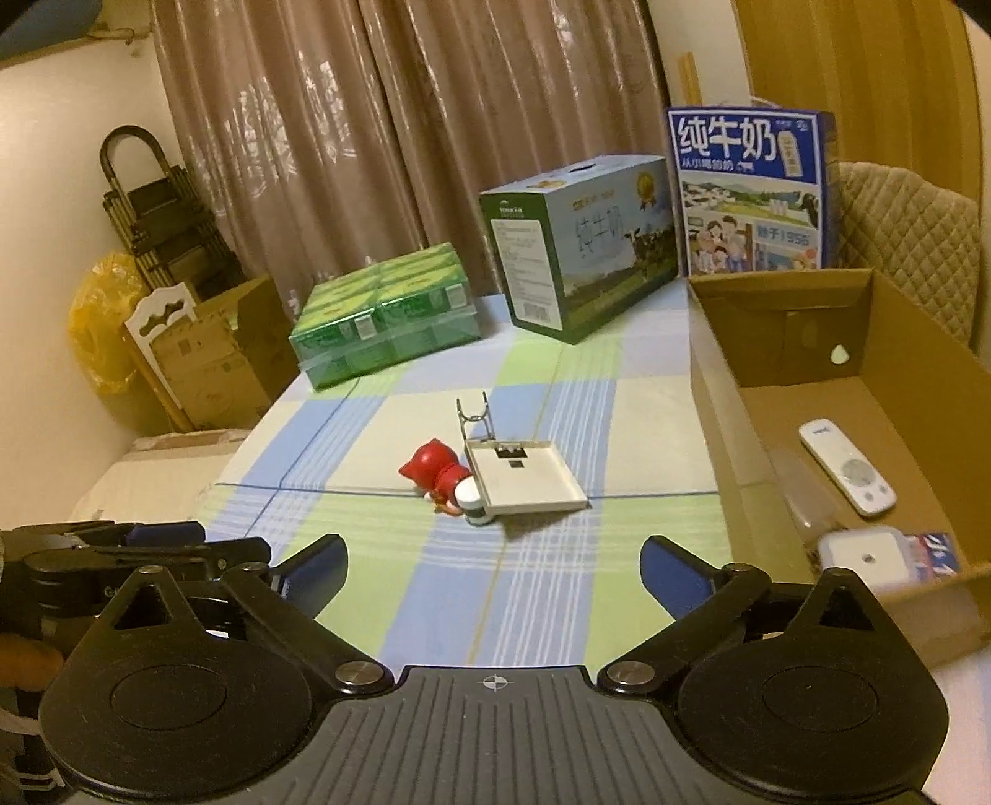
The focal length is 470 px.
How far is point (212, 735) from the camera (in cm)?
3.9
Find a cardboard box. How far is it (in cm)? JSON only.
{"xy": [755, 342], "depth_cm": 39.8}
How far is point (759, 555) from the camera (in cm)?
21.6
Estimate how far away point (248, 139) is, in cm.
135.8
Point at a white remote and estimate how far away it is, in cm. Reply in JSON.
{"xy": [827, 443], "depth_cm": 32.7}
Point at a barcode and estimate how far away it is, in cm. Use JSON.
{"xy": [366, 328], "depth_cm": 61.0}
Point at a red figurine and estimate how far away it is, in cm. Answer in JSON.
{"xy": [435, 470], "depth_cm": 41.0}
